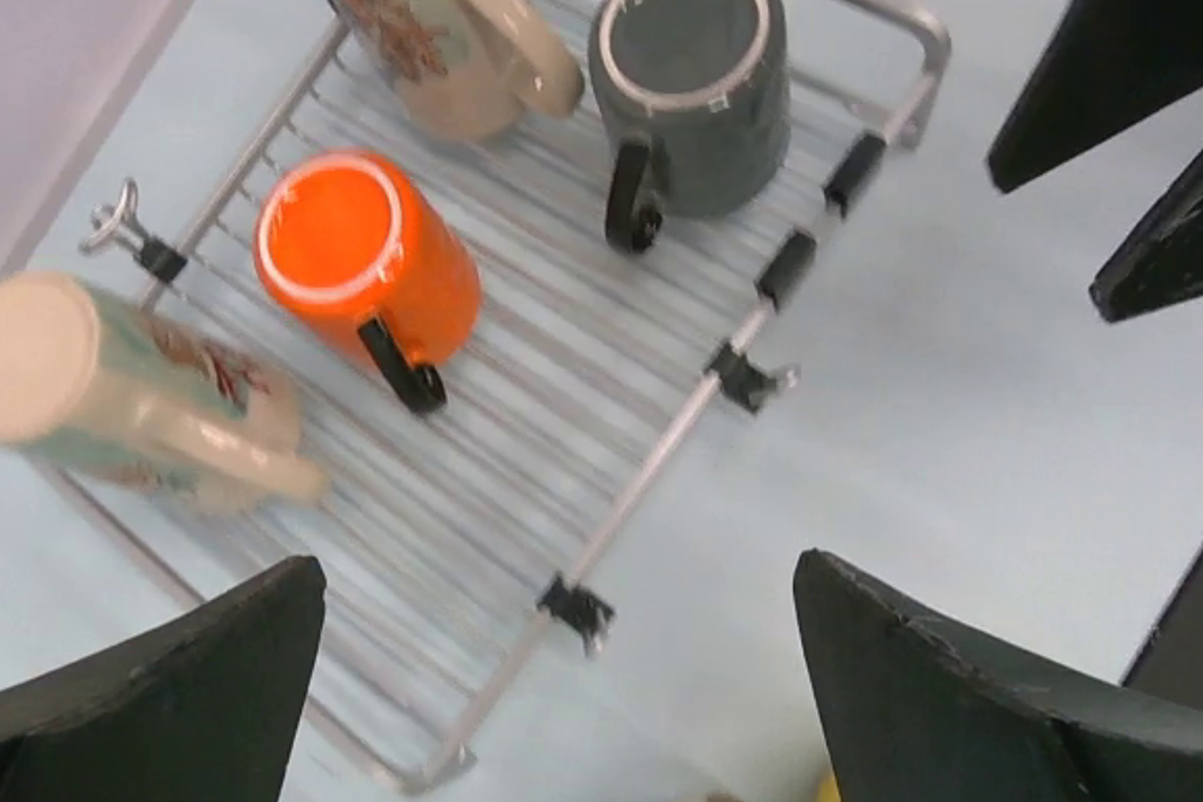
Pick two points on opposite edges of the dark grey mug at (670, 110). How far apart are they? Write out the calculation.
True span ≈ 8.1 cm
Edges: (602, 113), (787, 105)
Apparent span = √((787 - 602)² + (113 - 105)²) = 185 px
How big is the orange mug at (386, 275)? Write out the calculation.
True span ≈ 11.4 cm
Edges: (277, 184), (464, 340)
Apparent span = √((464 - 277)² + (340 - 184)²) = 244 px
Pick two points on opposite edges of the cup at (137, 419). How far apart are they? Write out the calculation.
True span ≈ 7.5 cm
Edges: (116, 483), (171, 323)
Apparent span = √((171 - 116)² + (483 - 323)²) = 169 px
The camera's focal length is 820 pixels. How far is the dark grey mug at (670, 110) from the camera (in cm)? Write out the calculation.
Distance = focal length × true span / apparent span = 820 × 8.1 / 185 = 35.9 cm
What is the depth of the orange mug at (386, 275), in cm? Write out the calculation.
Distance = focal length × true span / apparent span = 820 × 11.4 / 244 = 38.3 cm
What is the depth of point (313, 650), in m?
0.15
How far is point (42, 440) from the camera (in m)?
0.31
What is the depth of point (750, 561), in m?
0.42
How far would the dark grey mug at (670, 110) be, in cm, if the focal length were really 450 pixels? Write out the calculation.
Distance = focal length × true span / apparent span = 450 × 8.1 / 185 = 19.7 cm
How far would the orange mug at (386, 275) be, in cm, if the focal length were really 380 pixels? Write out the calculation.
Distance = focal length × true span / apparent span = 380 × 11.4 / 244 = 17.8 cm
